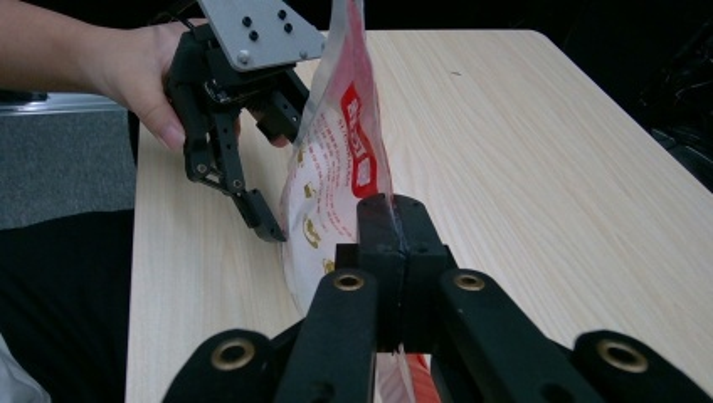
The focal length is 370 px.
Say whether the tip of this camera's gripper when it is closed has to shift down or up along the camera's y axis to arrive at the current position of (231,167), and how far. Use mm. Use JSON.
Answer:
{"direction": "up", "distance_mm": 28}

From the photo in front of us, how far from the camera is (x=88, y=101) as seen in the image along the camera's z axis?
118.6 cm

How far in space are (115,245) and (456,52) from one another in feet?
1.60

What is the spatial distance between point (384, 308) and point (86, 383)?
33.0 centimetres

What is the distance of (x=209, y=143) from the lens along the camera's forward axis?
0.742ft

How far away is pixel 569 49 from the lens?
1348 mm

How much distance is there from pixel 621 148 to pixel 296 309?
437mm

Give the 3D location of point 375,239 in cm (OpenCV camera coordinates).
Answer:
(0.5, 0.9, 8.5)

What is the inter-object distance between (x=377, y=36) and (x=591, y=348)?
53.0 cm

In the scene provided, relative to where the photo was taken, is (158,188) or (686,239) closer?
(158,188)

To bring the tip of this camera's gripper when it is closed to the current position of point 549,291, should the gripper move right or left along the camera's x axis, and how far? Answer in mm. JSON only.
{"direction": "right", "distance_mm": 155}

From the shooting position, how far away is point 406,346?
0.08 meters

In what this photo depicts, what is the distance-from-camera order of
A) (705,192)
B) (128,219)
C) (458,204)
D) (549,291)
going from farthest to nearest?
(705,192), (128,219), (458,204), (549,291)

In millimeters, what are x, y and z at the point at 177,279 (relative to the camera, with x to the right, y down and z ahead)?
(-132, 58, 268)

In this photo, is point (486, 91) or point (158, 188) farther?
point (486, 91)

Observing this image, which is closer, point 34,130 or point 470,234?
point 470,234

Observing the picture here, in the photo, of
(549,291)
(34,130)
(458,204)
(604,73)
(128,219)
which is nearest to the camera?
(549,291)

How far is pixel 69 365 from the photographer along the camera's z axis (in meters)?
0.29

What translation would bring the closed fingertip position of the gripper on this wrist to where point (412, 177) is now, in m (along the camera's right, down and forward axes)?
(0.048, -0.030, 0.252)

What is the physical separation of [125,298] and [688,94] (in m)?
2.05

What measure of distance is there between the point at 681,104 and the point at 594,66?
539 millimetres

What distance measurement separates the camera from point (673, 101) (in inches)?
59.31

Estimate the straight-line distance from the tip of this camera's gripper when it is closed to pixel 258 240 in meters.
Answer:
0.21

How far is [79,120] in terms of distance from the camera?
1.14 m

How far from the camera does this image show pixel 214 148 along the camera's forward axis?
8.91 inches

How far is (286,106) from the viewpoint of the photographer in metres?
0.25

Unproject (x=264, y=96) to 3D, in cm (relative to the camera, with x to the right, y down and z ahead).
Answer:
(-6.0, -7.0, 24.2)
